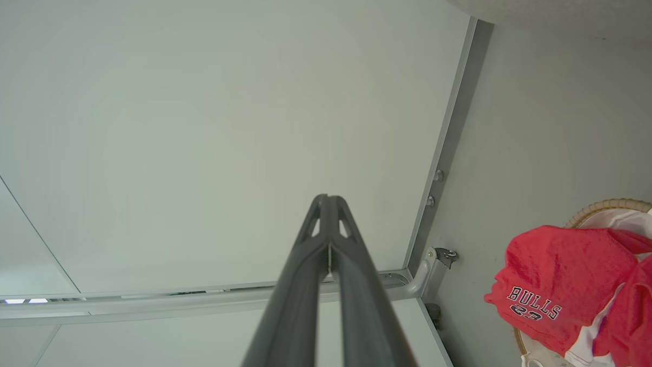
point 392,133 camera distance: 68.7 cm.
depth excess of point 349,153 over point 270,72: 12.7 cm.
point 349,153–point 270,72 distance: 28.1 cm.
point 185,333 distance from lens: 74.1 cm.
3D distance between point 185,333 and point 112,217: 39.2 cm.
depth to point 500,182: 60.0 cm.
